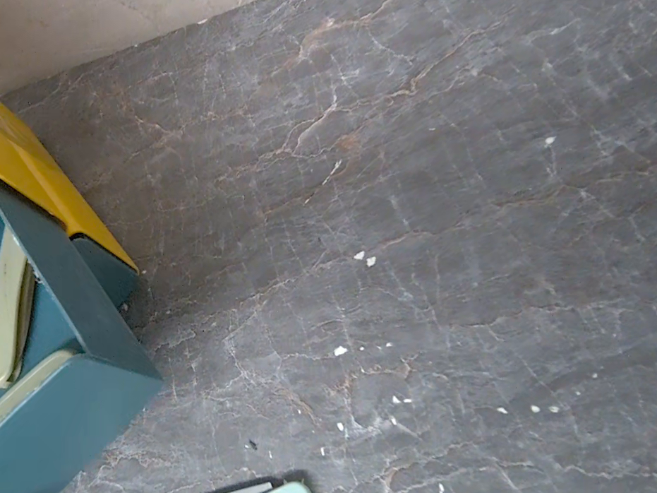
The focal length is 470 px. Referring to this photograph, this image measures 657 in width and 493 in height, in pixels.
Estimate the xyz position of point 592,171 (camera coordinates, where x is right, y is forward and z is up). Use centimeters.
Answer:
(12.8, 28.3, 3.3)

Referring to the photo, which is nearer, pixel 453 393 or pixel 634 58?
pixel 453 393

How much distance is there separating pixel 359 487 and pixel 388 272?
0.110 m

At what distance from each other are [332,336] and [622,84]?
192 mm

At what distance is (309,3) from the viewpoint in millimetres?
369

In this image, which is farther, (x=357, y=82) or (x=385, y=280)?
(x=357, y=82)

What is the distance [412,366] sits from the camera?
0.859 feet

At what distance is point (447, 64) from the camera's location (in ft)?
1.067

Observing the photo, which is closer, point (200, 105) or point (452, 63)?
point (452, 63)

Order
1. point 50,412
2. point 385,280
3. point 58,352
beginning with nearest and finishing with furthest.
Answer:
point 50,412, point 58,352, point 385,280

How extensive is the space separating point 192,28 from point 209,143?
4.23 inches

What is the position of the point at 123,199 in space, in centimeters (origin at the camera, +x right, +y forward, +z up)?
(-15.7, 34.3, 3.5)

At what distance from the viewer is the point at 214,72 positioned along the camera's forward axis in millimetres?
367

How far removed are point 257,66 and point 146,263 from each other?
0.158 metres

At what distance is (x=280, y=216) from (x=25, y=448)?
0.649 feet

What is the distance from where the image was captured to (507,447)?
241 mm

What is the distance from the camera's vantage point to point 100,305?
0.197m

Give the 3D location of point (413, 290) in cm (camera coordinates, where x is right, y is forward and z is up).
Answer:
(4.3, 27.7, -2.3)

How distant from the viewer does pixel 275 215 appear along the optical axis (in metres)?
0.312

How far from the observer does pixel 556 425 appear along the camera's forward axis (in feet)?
0.794

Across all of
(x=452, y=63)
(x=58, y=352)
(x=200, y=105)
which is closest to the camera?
(x=58, y=352)

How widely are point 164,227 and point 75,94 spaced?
0.564ft

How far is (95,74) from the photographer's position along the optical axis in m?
0.399
